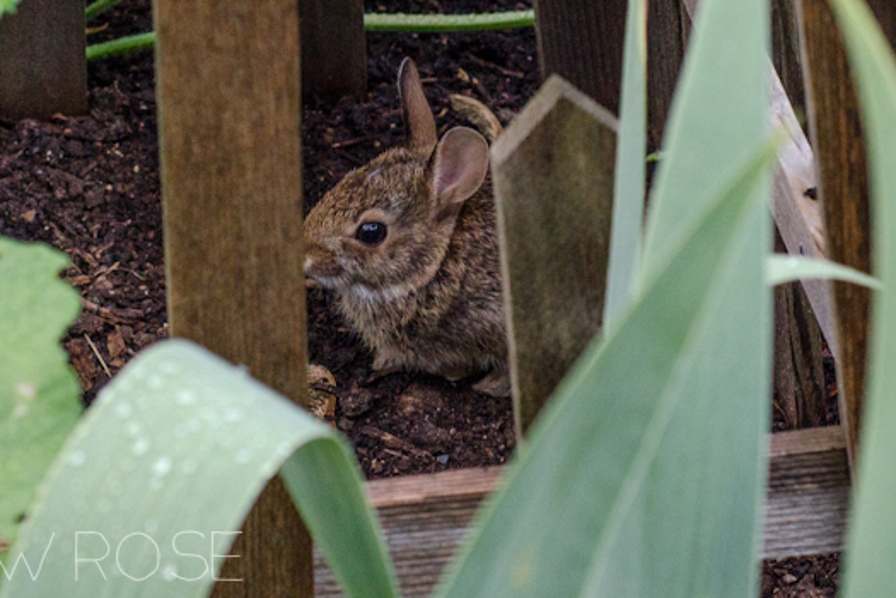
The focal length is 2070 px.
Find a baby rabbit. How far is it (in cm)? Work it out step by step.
Location: (418, 248)
Opposite edges: (405, 60), (432, 371)
Size in pixels = √((432 - 405)² + (371 - 60)²) = 312 px
Physical size ≈ 13.3 cm
Distance = focal length · physical size / size in pixels = 2070 · 13.3 / 312 = 88.2 cm
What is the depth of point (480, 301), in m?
0.88
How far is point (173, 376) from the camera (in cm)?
49.1
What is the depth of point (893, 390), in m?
0.43
